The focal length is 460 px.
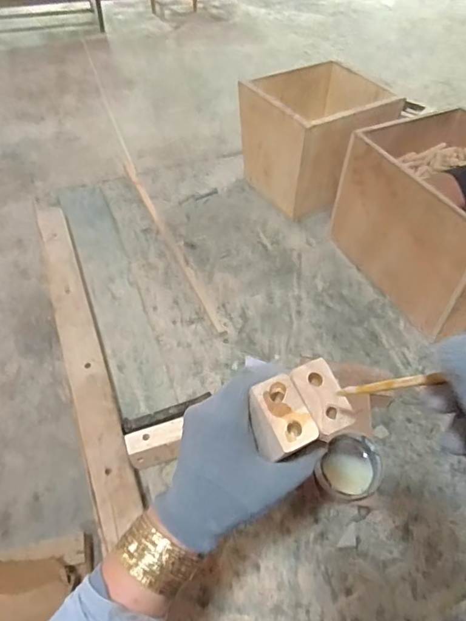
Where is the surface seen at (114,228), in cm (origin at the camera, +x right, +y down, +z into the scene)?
(-25.4, -17.7, 98.7)

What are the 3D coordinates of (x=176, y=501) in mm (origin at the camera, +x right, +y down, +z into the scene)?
(-38, 129, 309)

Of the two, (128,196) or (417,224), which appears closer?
(417,224)

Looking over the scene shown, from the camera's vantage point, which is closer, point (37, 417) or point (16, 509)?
point (16, 509)

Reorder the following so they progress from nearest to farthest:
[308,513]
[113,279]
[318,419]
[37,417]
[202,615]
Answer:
[318,419] → [202,615] → [308,513] → [113,279] → [37,417]

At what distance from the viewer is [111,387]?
70.6cm

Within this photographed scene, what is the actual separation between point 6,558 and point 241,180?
1.121m

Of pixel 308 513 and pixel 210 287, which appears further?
pixel 210 287

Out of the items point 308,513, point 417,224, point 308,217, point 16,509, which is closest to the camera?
point 308,513

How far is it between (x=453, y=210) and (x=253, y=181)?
506 mm

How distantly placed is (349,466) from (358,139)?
547mm

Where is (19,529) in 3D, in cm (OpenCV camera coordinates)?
(-63.2, 65.0, 135.9)

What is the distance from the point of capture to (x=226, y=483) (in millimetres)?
301

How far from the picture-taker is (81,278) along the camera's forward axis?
2.826 ft

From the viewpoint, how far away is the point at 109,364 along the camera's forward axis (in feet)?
2.444

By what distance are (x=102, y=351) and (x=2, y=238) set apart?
1737 millimetres

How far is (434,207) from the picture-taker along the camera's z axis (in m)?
0.698

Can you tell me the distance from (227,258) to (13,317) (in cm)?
129.8

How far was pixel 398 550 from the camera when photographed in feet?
1.938

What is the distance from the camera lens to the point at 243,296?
34.19 inches

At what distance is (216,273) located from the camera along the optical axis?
2.959 feet

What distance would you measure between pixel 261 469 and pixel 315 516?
358 mm

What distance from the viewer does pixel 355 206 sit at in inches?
34.38
